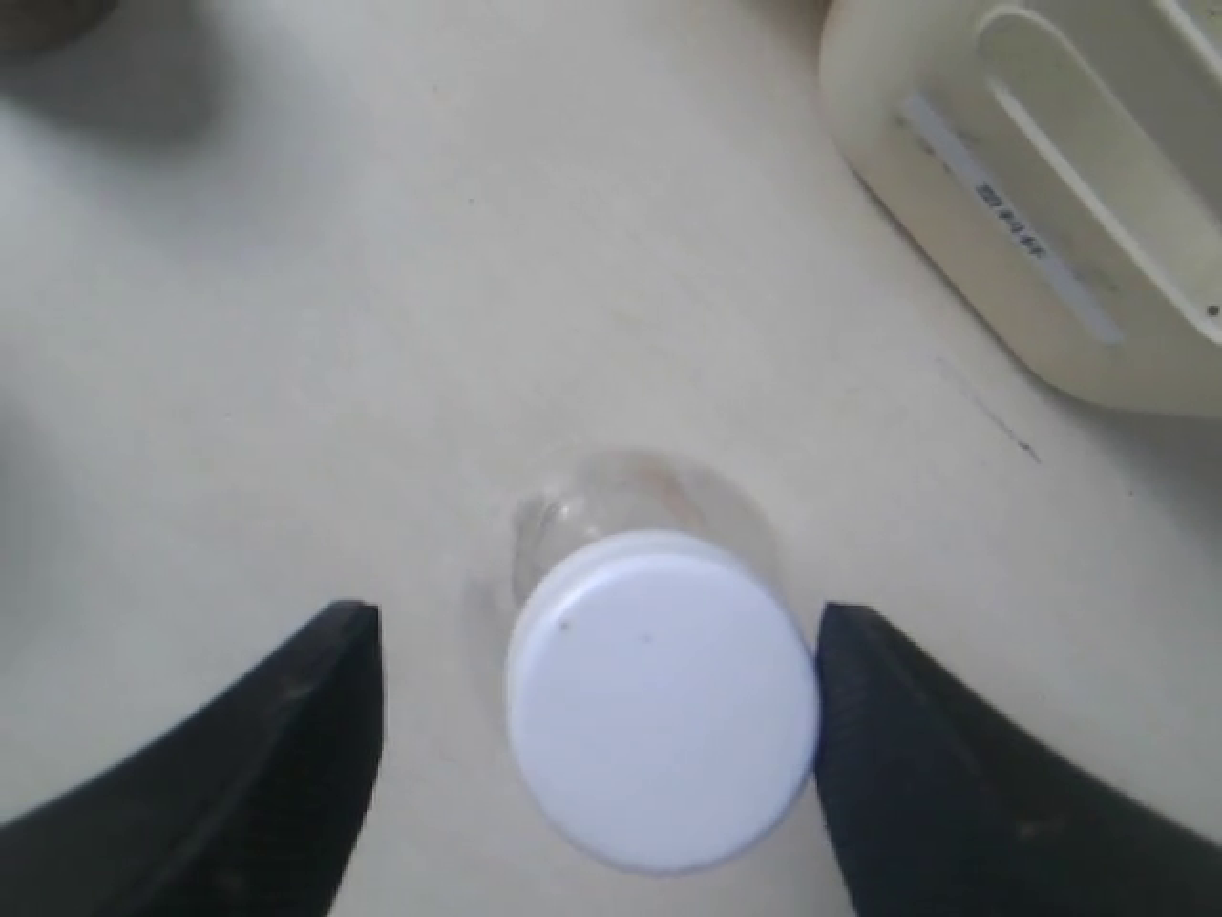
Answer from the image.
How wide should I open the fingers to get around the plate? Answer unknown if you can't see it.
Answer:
unknown
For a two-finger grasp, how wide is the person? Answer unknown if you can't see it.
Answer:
unknown
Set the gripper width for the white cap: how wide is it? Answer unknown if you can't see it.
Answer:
Around 1.5 in
